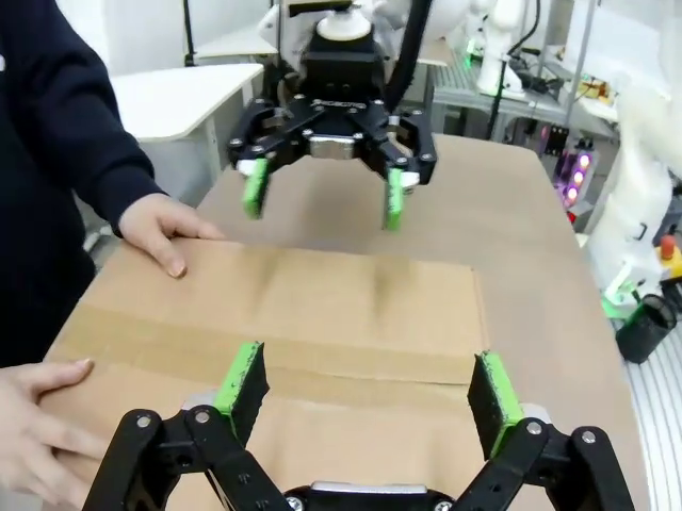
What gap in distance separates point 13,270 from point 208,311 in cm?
26.1

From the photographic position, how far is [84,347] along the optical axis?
26.1 centimetres

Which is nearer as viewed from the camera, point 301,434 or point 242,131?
point 301,434

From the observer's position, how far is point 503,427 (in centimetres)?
9.7

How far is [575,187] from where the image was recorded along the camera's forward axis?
1.905 m

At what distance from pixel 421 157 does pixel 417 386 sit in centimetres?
15.6

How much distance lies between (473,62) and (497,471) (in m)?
2.203

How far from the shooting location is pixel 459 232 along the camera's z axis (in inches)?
20.89

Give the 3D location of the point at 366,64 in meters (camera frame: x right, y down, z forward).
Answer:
(0.017, -0.140, 0.250)

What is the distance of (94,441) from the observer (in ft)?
0.647

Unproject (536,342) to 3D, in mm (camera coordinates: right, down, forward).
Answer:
(221, 92, 393)

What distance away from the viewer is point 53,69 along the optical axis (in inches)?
12.27

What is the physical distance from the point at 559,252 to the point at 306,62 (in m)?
0.443

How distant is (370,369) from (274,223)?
33.2 centimetres

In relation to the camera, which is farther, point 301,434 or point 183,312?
point 183,312

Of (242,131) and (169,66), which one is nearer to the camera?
(242,131)

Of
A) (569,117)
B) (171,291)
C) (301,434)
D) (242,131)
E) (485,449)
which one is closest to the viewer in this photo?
(485,449)

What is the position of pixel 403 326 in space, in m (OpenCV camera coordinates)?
(0.046, 0.049, 0.284)

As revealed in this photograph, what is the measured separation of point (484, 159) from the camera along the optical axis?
689 mm

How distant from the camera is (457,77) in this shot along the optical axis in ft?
5.180

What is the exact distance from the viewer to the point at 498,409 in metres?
0.103

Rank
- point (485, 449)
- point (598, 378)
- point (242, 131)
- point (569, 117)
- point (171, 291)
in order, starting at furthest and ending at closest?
point (569, 117)
point (598, 378)
point (171, 291)
point (242, 131)
point (485, 449)

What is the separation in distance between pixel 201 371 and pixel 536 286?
16.01 inches
